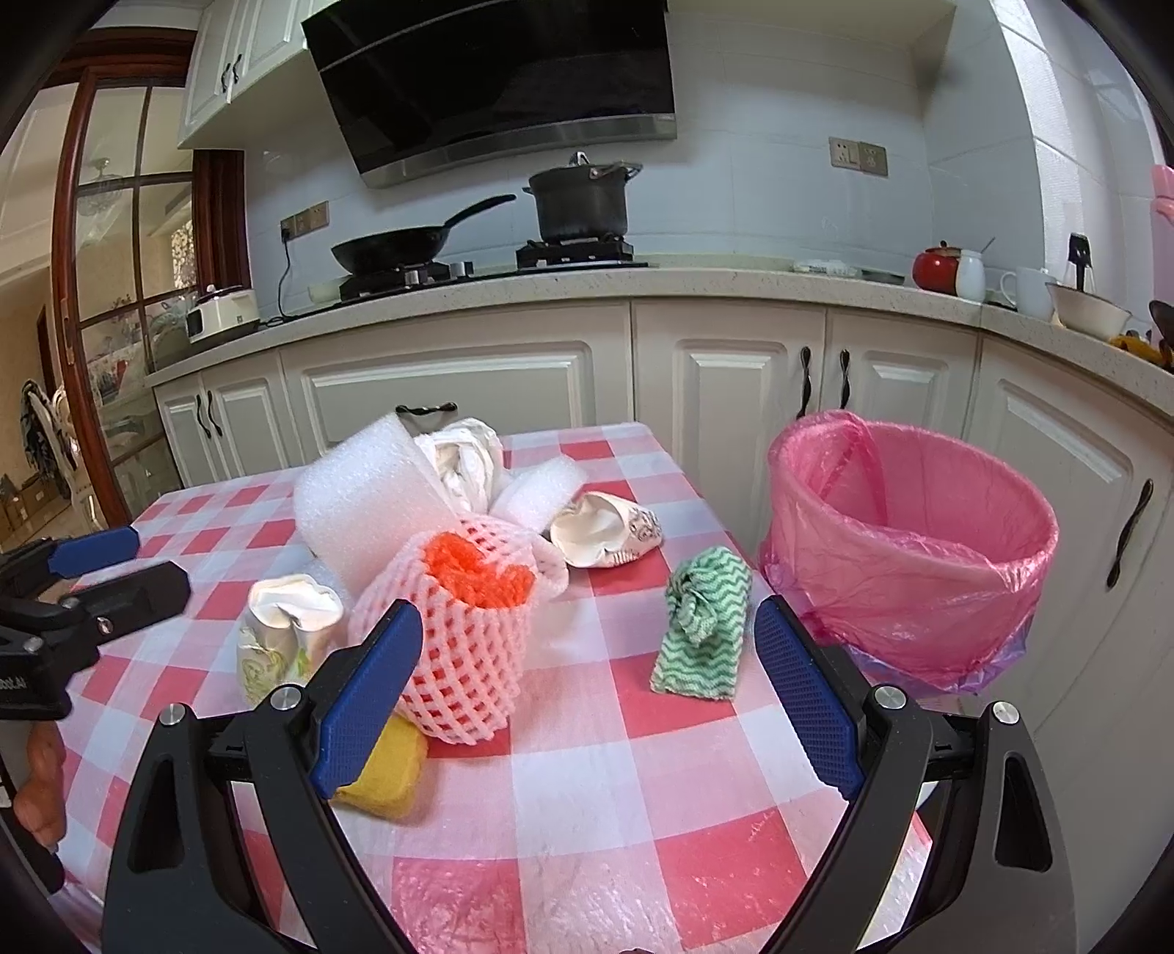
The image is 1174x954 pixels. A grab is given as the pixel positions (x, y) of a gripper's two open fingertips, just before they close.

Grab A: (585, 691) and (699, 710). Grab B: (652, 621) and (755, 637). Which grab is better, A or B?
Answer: B

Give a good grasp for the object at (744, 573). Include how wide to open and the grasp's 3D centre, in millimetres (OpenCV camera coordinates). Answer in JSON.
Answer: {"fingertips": [[649, 621], [762, 633]], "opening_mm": 64, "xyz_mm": [64, 79, 237]}

